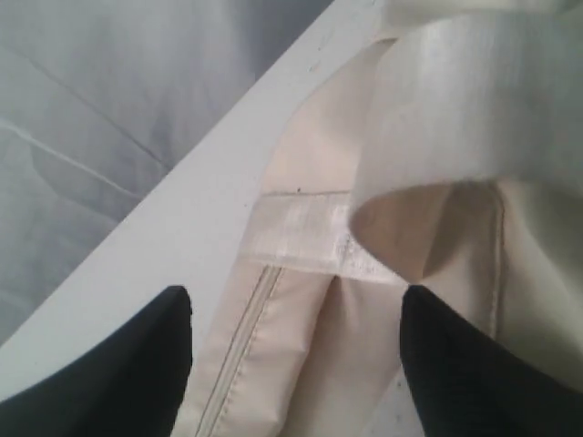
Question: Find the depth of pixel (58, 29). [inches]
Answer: roughly 14.3 inches

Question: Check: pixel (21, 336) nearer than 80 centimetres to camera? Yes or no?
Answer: yes

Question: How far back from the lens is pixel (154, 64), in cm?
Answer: roughly 42.5 centimetres

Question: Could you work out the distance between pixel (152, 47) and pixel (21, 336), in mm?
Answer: roughly 289 millimetres

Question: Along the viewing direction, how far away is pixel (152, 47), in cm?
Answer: roughly 41.5 centimetres

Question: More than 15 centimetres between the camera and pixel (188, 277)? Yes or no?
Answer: yes

